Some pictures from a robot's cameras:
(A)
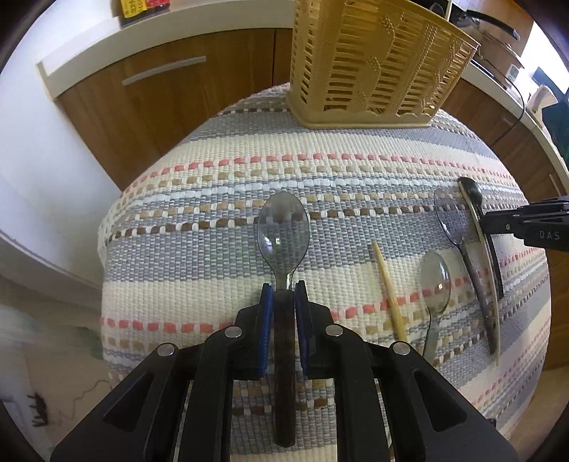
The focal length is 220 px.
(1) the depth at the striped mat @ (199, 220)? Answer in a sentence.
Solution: Seen from the camera, the striped mat @ (199, 220) lies at a depth of 14.7 centimetres.
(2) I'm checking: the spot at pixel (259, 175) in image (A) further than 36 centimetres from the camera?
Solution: no
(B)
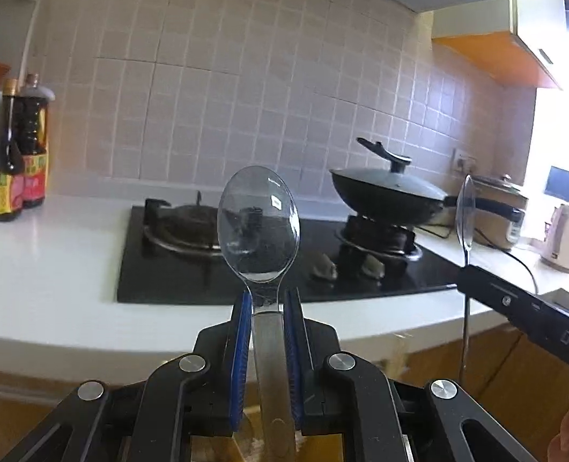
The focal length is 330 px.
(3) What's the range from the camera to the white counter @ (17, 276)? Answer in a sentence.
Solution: Seen from the camera, the white counter @ (17, 276) lies at a depth of 32.8 centimetres.
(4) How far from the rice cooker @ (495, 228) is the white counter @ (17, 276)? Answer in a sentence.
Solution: As the crow flies, the white counter @ (17, 276) to the rice cooker @ (495, 228) is 131.3 centimetres.
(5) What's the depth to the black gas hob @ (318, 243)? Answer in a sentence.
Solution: Along the camera's viewing axis, the black gas hob @ (318, 243) is 70.6 centimetres out.
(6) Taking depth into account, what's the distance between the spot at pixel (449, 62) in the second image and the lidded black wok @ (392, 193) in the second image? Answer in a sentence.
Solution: distance from the spot at pixel (449, 62) in the second image to the lidded black wok @ (392, 193) in the second image is roughly 80.8 centimetres
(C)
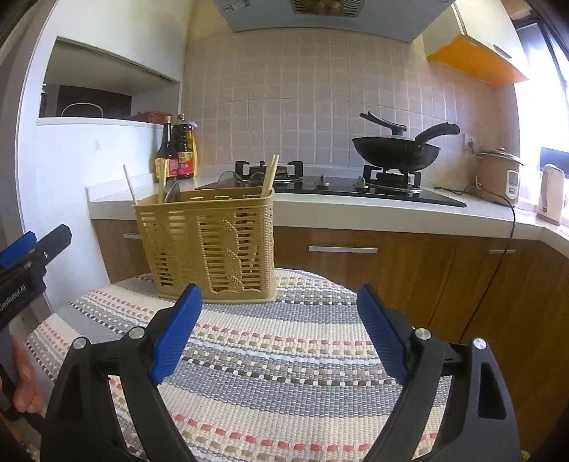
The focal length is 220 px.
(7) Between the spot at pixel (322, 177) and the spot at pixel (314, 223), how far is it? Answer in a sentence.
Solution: The direct distance between the spot at pixel (314, 223) and the spot at pixel (322, 177) works out to 16.1 centimetres.
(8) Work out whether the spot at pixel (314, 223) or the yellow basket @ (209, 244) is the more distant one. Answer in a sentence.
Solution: Measured from the camera, the farther of the spot at pixel (314, 223) and the yellow basket @ (209, 244) is the spot at pixel (314, 223).
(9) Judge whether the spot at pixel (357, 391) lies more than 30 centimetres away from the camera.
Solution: no
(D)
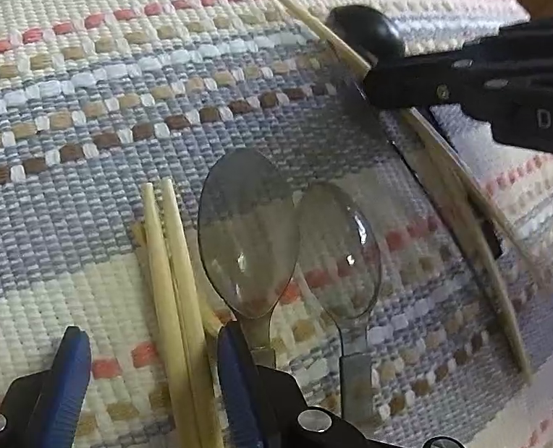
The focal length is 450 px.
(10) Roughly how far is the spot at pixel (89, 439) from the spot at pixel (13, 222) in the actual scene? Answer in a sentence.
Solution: The actual distance between the spot at pixel (89, 439) and the spot at pixel (13, 222) is close to 7.2 centimetres.
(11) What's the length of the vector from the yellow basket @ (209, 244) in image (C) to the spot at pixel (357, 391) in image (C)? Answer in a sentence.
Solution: A string stretched from the yellow basket @ (209, 244) in image (C) to the spot at pixel (357, 391) in image (C) would measure 23.1 centimetres.
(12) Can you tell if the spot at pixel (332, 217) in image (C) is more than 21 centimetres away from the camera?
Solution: yes
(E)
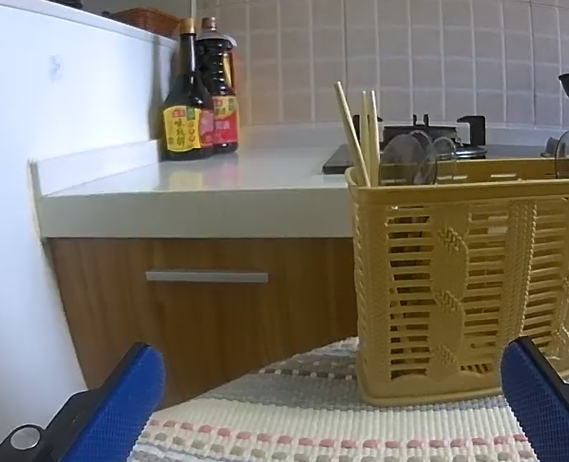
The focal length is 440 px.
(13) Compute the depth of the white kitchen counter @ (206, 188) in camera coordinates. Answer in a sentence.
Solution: Seen from the camera, the white kitchen counter @ (206, 188) lies at a depth of 44.5 centimetres.
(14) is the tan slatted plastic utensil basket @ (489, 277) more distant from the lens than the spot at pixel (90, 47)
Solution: no
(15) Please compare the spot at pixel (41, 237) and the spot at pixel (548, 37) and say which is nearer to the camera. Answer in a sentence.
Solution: The spot at pixel (41, 237) and the spot at pixel (548, 37) differ in depth, and the closer of them is the spot at pixel (41, 237).
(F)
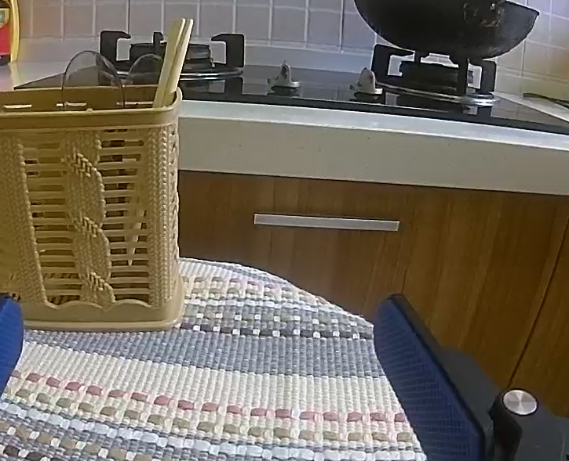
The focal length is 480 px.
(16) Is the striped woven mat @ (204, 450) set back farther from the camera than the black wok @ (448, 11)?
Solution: no
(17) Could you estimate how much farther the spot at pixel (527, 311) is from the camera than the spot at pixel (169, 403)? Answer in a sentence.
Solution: The additional distance from the camera to the spot at pixel (527, 311), beyond the spot at pixel (169, 403), is 30.6 centimetres.
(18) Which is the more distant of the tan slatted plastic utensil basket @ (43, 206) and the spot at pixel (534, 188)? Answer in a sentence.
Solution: Of the two, the tan slatted plastic utensil basket @ (43, 206) and the spot at pixel (534, 188), the farther is the spot at pixel (534, 188).
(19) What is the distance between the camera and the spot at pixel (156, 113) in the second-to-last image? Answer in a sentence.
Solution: The distance between the lens and the spot at pixel (156, 113) in the second-to-last image is 82.2 centimetres.
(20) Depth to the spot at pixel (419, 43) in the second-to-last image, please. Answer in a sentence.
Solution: The distance between the lens and the spot at pixel (419, 43) in the second-to-last image is 90.2 centimetres.
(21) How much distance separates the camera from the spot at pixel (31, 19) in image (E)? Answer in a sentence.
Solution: The camera is separated from the spot at pixel (31, 19) in image (E) by 43.9 centimetres.
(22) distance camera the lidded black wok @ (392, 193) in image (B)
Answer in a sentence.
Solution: The camera is separated from the lidded black wok @ (392, 193) in image (B) by 63.5 centimetres.
